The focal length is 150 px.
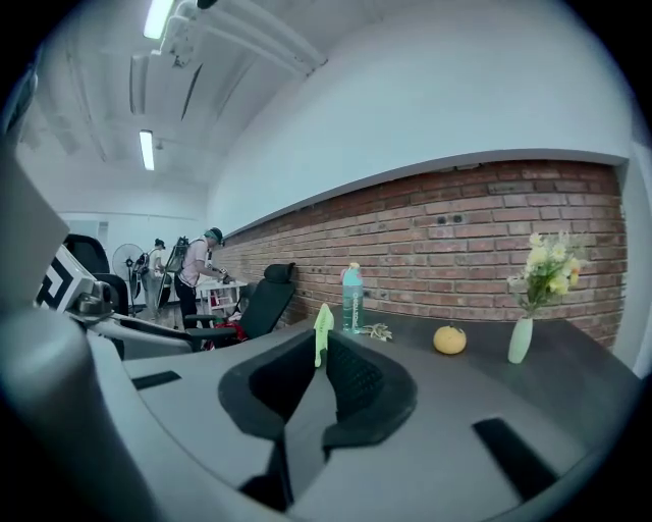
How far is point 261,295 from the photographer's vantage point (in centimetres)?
117.4

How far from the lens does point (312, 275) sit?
1.102m

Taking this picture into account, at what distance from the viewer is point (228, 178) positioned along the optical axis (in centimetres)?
213.2

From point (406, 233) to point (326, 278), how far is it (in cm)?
56.7

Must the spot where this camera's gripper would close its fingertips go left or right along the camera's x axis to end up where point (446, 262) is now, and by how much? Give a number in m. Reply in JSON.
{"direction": "right", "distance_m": 0.556}

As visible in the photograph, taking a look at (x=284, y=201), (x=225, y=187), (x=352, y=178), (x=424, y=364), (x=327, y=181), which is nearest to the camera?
(x=424, y=364)

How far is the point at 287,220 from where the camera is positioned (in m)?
1.290

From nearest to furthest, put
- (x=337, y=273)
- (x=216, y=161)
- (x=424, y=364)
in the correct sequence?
(x=424, y=364)
(x=337, y=273)
(x=216, y=161)

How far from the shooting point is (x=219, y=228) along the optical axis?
2.361m

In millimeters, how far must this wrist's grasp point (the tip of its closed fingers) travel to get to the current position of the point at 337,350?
25

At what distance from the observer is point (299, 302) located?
119.7 centimetres

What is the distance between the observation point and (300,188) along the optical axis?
984mm

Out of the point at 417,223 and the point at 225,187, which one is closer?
the point at 417,223

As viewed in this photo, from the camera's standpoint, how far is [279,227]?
4.497 ft

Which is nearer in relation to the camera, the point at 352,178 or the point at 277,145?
the point at 352,178

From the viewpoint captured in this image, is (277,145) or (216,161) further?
(216,161)

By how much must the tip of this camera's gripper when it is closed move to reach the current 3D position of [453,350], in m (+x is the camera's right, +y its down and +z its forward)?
(0.384, 0.219, 0.215)

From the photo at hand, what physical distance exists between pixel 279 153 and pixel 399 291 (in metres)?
1.372

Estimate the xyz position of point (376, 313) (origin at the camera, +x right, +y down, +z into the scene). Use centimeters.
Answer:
(28.0, 30.1, 75.0)

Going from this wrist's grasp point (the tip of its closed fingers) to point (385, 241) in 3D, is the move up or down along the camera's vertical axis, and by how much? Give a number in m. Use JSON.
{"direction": "up", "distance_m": 0.129}

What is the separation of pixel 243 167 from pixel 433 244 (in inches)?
84.68

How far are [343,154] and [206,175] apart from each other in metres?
3.968

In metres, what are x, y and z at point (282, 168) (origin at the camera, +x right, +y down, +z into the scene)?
(-0.321, -0.700, 1.124)

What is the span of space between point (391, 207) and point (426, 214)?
6.96 inches

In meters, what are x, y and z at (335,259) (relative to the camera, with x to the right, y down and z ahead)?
(0.082, 0.024, 0.969)

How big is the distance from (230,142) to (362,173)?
2.815 metres

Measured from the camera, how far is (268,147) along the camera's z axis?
1.301m
